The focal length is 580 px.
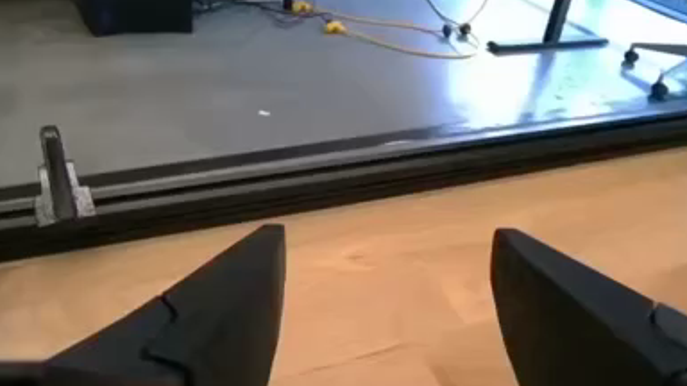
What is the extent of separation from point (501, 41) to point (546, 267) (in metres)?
3.164

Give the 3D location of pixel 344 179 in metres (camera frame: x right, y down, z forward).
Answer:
(0.000, -0.008, 0.334)

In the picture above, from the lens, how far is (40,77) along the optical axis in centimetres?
218.1

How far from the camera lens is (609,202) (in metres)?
0.367

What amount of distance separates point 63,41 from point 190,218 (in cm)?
252.7

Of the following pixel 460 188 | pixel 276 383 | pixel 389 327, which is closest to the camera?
pixel 276 383

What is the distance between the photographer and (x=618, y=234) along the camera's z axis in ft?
1.123

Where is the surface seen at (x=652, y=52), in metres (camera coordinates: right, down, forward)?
(1.693, -0.773, 3.144)

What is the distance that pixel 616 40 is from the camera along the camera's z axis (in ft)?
10.772

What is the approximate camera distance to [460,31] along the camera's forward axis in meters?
3.114

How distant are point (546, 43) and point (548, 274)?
3.302 metres

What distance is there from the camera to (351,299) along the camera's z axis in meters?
0.278

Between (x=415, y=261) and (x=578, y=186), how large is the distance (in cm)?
14.3

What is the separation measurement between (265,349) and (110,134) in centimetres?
199.8

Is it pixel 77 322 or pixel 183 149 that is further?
pixel 183 149

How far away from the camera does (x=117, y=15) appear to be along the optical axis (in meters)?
2.535

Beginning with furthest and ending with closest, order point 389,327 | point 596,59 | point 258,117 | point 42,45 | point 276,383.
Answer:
point 596,59, point 42,45, point 258,117, point 389,327, point 276,383

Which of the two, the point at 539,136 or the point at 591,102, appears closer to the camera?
the point at 539,136

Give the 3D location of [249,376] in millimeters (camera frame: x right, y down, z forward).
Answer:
(-13, 25, 82)

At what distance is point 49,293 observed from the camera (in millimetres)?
258

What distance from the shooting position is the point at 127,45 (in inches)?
98.50

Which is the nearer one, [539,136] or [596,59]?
[539,136]

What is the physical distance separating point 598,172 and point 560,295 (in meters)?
0.347
